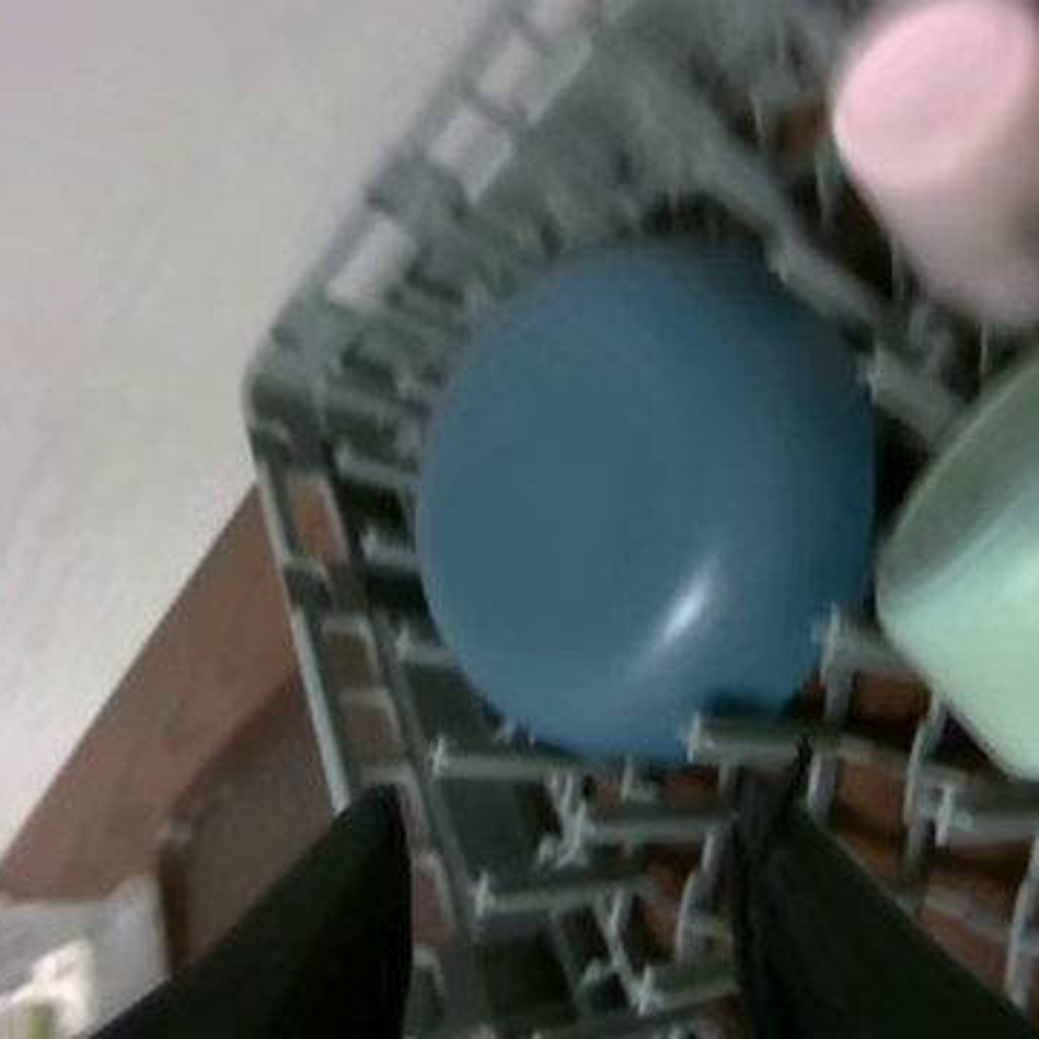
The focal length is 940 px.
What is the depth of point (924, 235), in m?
0.270
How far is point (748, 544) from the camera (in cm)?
27.8
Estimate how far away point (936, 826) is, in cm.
30.2
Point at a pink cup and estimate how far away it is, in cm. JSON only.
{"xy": [994, 142], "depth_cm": 23.5}
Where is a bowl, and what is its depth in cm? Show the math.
Position in the image: (647, 477)
Edge pixels: (645, 246), (645, 757)
Span in pixels = 757 - 246 = 511 px
Physical span ~ 17.3 cm
Distance = focal length * physical span / span in pixels = 940 * 17.3 / 511 = 31.8 cm
